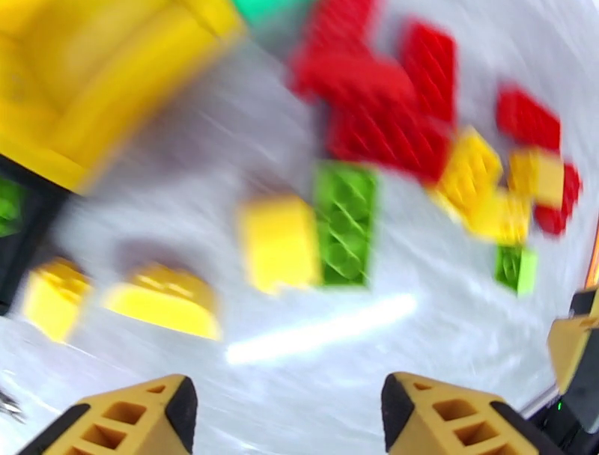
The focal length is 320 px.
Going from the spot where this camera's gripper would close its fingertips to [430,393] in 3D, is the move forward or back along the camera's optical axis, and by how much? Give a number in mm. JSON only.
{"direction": "back", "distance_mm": 20}

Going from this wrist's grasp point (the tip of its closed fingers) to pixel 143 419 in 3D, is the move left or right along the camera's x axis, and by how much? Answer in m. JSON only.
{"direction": "left", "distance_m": 0.039}

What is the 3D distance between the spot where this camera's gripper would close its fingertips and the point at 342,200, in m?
0.098

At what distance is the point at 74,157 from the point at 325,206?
0.129m

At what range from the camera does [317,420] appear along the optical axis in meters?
0.212

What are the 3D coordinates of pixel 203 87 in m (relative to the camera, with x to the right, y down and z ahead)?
(-0.049, -0.083, 0.158)

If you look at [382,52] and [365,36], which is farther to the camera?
[382,52]

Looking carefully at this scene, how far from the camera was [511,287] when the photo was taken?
7.12 inches

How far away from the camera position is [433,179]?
158 millimetres

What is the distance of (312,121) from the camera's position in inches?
6.62

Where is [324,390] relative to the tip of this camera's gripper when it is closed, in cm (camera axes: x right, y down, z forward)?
(2.2, 6.3, 11.5)

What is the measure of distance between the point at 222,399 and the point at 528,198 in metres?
0.260

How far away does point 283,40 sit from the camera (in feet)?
0.513

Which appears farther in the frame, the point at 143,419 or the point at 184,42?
the point at 184,42

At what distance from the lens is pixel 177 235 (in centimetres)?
17.4

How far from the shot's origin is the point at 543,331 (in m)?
0.226

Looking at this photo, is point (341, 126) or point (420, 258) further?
point (420, 258)

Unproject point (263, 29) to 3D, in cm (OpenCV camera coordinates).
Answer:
(-1.6, -12.0, 15.4)

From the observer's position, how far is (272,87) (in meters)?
0.162

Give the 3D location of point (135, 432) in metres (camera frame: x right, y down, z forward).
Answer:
(-0.036, 0.046, 0.054)

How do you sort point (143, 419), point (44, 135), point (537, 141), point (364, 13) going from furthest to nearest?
point (537, 141), point (364, 13), point (44, 135), point (143, 419)

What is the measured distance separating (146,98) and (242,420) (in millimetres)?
222

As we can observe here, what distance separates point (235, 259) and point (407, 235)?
0.106m

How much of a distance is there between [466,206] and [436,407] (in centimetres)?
13.4

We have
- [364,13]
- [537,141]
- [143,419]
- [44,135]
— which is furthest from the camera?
[537,141]

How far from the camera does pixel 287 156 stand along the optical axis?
0.171m

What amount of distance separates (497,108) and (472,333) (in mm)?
174
